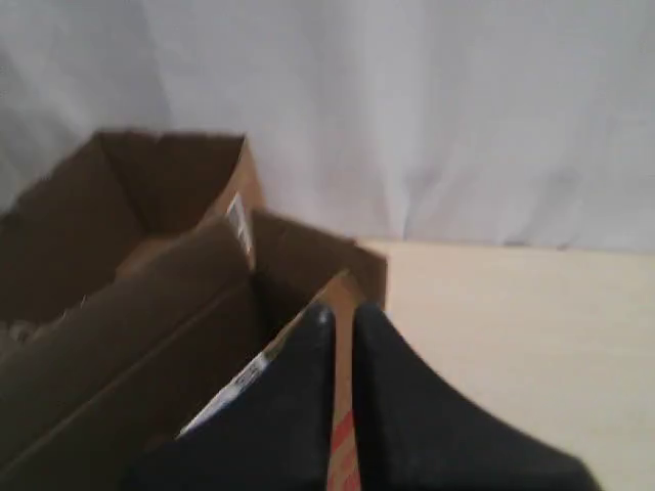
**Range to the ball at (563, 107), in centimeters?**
Not in this picture.

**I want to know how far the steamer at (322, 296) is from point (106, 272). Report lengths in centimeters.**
Not found.

**Camera-to-point (43, 229) range, in centimeters?**
56.9

